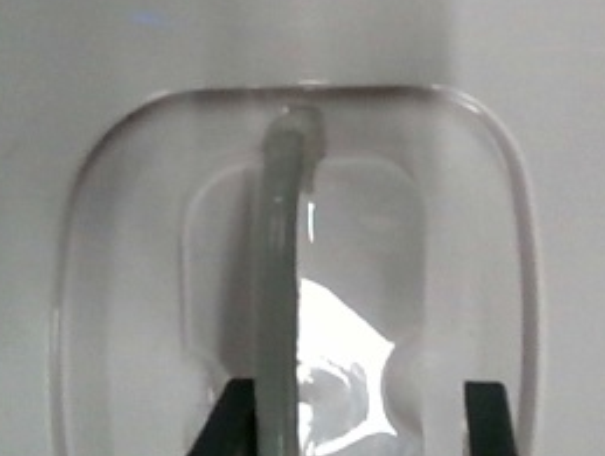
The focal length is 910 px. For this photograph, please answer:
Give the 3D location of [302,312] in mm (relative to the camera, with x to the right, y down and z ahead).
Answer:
(1, 17, 188)

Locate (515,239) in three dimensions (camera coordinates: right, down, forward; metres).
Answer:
(0.045, 0.002, 0.188)

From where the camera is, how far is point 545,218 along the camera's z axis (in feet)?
0.612

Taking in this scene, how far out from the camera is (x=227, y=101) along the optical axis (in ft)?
0.572

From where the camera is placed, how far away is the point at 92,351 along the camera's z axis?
18.4cm

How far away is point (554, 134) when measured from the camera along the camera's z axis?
0.593 feet

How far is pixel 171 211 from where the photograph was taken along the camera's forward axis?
17.9 cm

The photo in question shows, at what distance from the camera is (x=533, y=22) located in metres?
0.173

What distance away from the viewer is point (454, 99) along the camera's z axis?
17.8 cm

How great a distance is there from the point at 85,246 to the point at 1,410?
0.116ft

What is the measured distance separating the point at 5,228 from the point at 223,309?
0.043m

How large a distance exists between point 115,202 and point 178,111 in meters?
0.021

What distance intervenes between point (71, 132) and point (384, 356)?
3.07 inches

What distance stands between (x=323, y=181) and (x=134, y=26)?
0.151 ft

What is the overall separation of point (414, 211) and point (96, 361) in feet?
0.224

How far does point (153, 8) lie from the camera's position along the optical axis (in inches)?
6.54

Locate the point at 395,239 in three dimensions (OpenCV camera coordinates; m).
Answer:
(0.019, 0.002, 0.187)

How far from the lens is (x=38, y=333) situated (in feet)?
0.596
